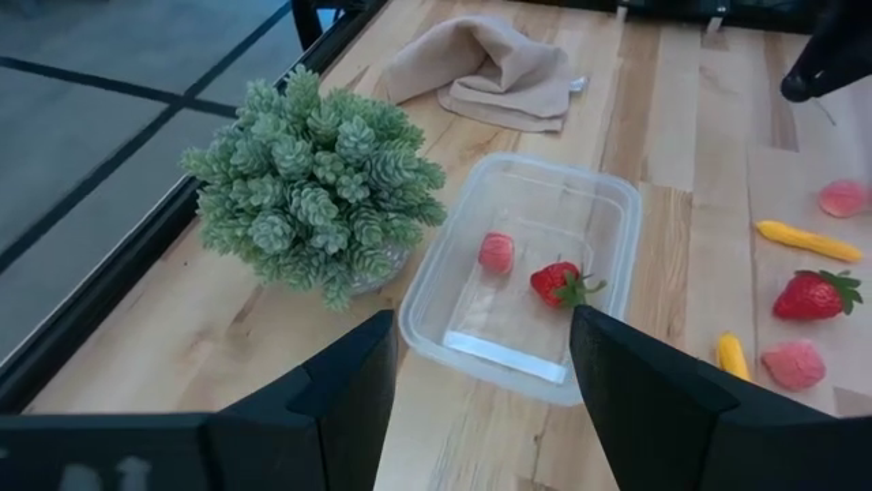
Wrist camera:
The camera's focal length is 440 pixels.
Give me the in-plane correction for aiming the gripper at the beige cloth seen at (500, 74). Report lengths in millimeters. Tell me briefly.

About 50 millimetres right and 70 millimetres up.

Move the end effector until it points at the green spiky plant — how far in each direction, sideways and vertical? Report lengths in millimeters. Tell me briefly.

78 millimetres left and 11 millimetres up, then it's aligned.

I need to line up with the strawberry seen at (819, 295). How far sideways? Report lengths in millimeters. Tell me briefly.

About 235 millimetres right, I think.

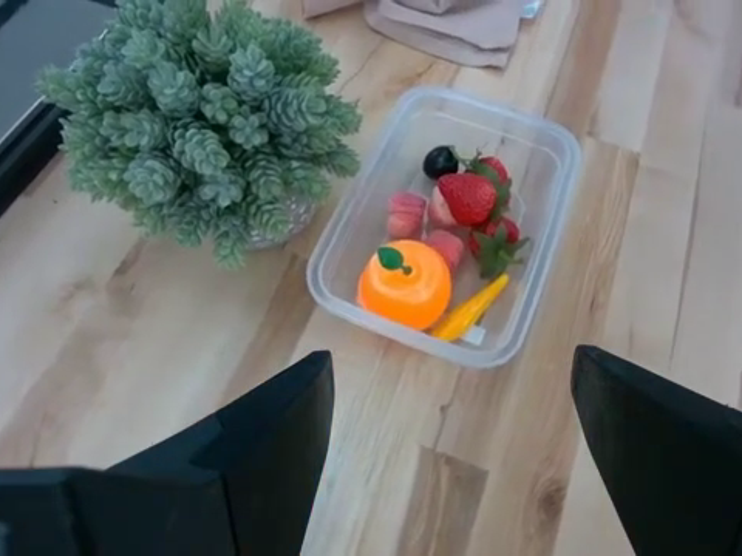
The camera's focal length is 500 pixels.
Give me the in-plane correction for aiming the gripper at the strawberry seen at (467, 190). Report lengths in millimeters. Tell me briefly.

About 27 millimetres right and 5 millimetres up.

Move the end effector until it points at the green plant — how far in each direction, sideways and vertical? Report lengths in millimeters. Tell me briefly.

103 millimetres left and 46 millimetres up, then it's aligned.

